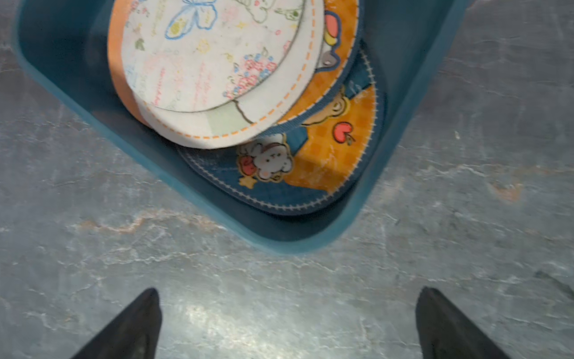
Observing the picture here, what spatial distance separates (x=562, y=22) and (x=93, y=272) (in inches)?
17.63

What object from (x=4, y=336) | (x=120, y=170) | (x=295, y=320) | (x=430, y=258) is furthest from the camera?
(x=4, y=336)

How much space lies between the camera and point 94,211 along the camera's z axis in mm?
315

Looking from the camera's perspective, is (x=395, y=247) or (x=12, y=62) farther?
(x=12, y=62)

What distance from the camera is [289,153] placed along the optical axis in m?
0.245

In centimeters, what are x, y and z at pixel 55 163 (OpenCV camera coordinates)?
(-26.1, -1.7, 33.4)

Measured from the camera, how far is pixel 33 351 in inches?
12.96

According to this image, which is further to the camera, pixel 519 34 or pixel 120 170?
pixel 120 170

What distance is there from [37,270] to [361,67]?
38.7cm

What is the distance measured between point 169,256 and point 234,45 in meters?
0.188

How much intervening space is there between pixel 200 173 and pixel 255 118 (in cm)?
5.7

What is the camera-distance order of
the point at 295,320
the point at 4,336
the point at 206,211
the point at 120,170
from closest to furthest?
1. the point at 206,211
2. the point at 295,320
3. the point at 120,170
4. the point at 4,336

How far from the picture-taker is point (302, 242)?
0.176m

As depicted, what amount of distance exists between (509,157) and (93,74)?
1.237 feet

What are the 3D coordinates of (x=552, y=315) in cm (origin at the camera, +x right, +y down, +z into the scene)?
(16.9, 7.9, 20.4)

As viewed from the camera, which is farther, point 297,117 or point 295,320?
point 295,320

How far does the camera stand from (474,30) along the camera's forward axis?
216 mm

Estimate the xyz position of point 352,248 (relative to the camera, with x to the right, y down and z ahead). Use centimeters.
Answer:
(5.1, 4.8, 24.0)

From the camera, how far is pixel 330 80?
0.216 metres

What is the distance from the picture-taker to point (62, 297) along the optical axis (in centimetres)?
32.2

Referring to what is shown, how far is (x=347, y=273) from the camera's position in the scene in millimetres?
241

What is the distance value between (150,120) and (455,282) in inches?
10.35

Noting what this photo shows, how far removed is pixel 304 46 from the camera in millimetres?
207
